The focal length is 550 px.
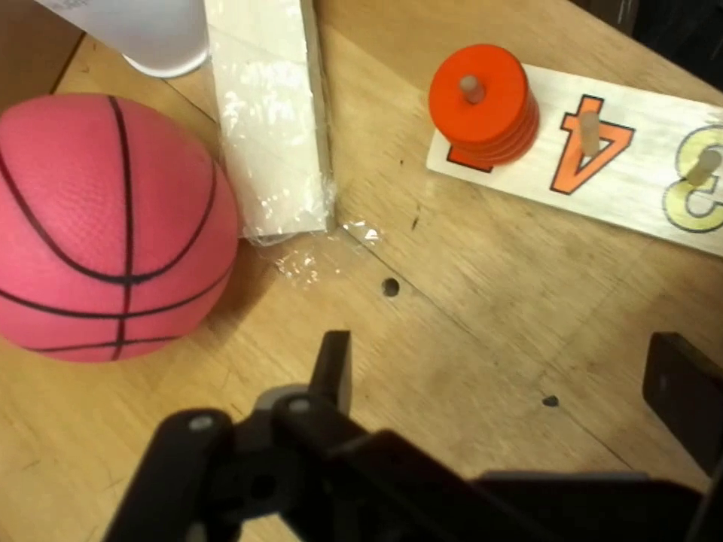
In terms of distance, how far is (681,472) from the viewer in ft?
0.715

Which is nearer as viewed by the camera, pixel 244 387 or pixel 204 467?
pixel 204 467

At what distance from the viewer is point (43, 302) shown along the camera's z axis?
211 millimetres

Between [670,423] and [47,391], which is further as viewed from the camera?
[47,391]

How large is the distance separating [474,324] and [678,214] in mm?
96

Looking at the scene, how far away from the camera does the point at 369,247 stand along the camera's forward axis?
0.273 m

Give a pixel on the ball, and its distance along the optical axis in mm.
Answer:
[88, 226], 206 mm

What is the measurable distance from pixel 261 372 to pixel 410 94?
6.38 inches

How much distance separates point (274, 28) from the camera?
264 millimetres

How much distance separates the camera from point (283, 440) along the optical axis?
0.362 feet

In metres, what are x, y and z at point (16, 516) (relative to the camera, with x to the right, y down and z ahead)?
(-0.222, 0.159, 0.372)

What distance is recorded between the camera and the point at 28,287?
208mm

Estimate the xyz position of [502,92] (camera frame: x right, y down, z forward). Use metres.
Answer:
(0.050, -0.063, 0.194)

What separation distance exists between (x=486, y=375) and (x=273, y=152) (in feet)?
0.475

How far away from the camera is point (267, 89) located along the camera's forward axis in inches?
10.47

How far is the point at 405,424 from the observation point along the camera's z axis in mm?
266

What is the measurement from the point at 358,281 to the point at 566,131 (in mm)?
119

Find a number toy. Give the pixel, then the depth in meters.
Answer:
[642, 181], 0.212 meters

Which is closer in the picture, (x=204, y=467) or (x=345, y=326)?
(x=204, y=467)
